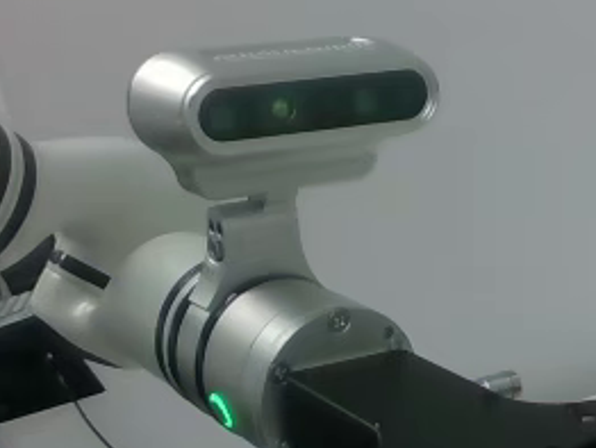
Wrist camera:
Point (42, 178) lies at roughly 594 mm from the camera.
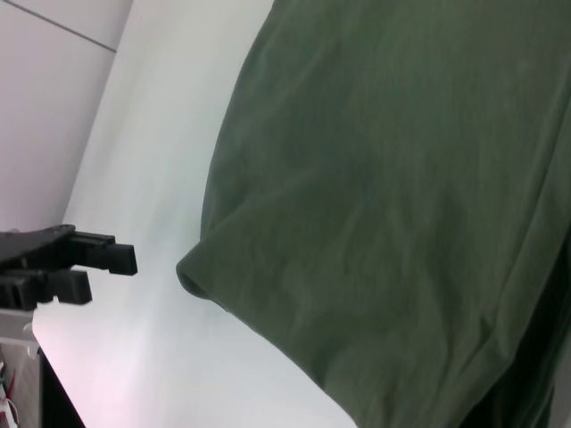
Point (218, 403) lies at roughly 361 mm from the camera.
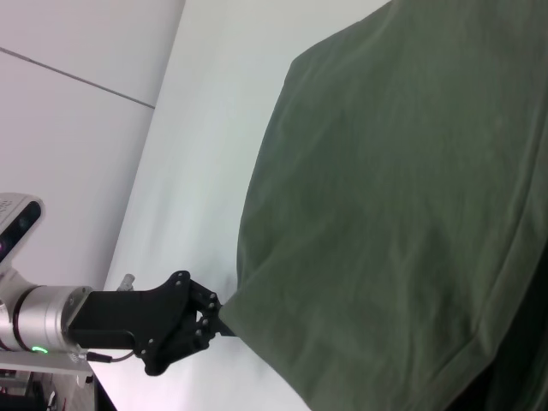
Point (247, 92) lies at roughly 549 mm from the camera.
